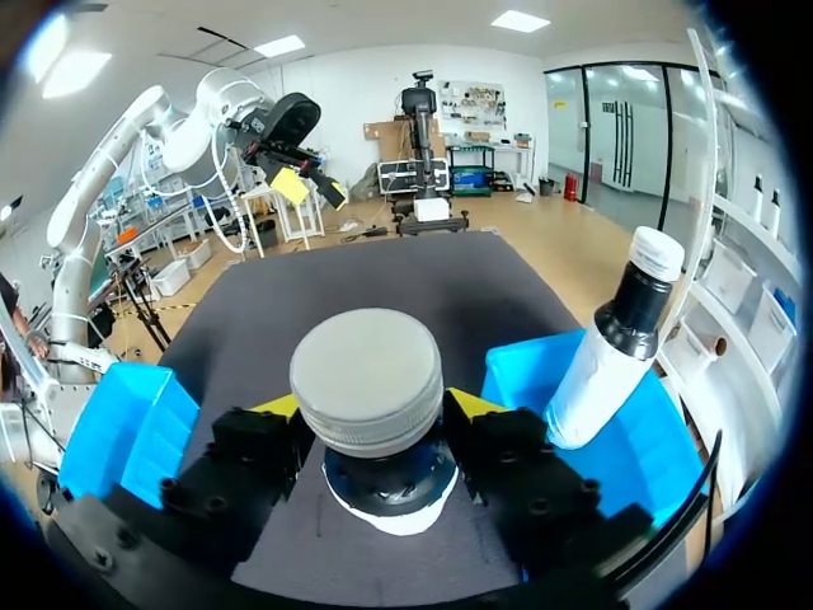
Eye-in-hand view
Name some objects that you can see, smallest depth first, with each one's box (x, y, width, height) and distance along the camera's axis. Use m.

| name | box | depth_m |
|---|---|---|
| white plastic bin | [152, 258, 39, 39] | 2.086 |
| black trash can | [257, 220, 22, 29] | 2.523 |
| white plastic bin | [180, 239, 32, 32] | 2.537 |
| red fire extinguisher | [564, 173, 14, 29] | 3.053 |
| tool pegboard | [438, 80, 69, 50] | 3.170 |
| cardboard box | [363, 119, 83, 42] | 3.224 |
| black trash can | [539, 178, 16, 19] | 3.295 |
| cardboard box | [465, 131, 25, 11] | 3.460 |

